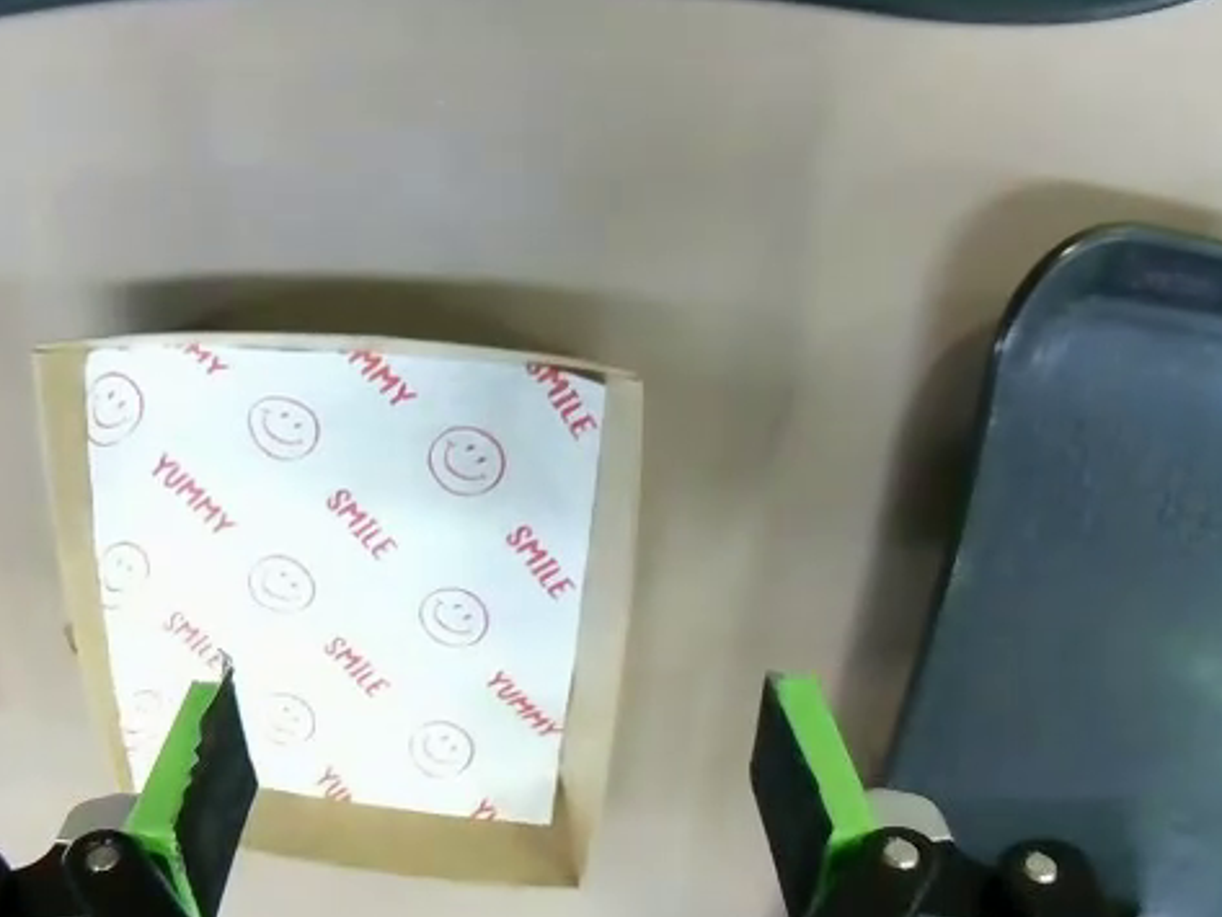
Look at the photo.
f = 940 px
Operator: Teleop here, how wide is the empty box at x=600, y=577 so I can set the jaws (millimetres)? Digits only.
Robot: 140
